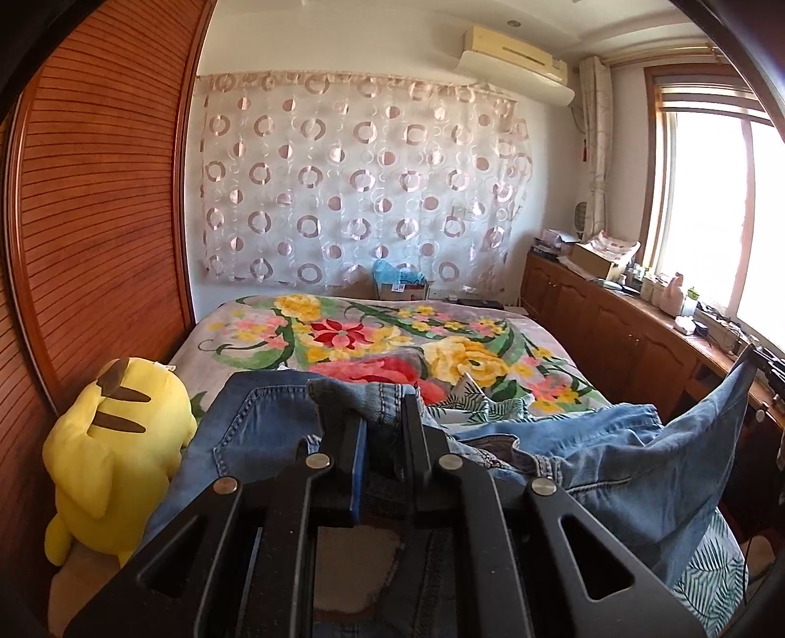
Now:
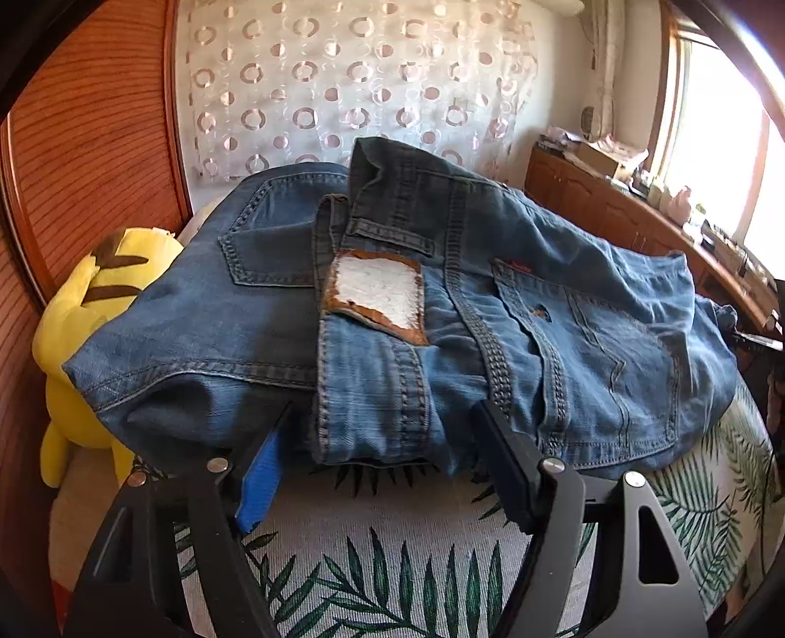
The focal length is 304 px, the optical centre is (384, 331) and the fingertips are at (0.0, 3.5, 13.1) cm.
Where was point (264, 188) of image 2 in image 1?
[251, 398]
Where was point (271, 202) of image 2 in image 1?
[257, 414]
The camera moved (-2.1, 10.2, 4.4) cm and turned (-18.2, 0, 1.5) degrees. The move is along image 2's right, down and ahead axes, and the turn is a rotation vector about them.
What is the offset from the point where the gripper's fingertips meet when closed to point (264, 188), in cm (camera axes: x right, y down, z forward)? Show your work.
Match in image 1: (251, 398)
Lens distortion: too large to triangulate
Estimated depth ~ 21.9 cm
Right of the camera ~ -10.1 cm
Down from the camera ~ -11.9 cm
Offset = (right, down, depth) - fingertips = (-10.1, -11.9, 21.9) - (0.0, 3.5, 13.1) = (-10.1, -15.4, 8.8) cm
Is that point where the fingertips would close? no
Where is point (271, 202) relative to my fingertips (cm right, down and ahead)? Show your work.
Match in image 1: (257, 414)
Lens distortion: too large to triangulate
Estimated depth ~ 21.1 cm
Right of the camera ~ -8.9 cm
Down from the camera ~ -10.0 cm
Offset = (right, down, depth) - fingertips = (-8.9, -10.0, 21.1) - (0.0, 3.5, 13.1) = (-8.9, -13.5, 8.0) cm
Is that point where the fingertips would close? no
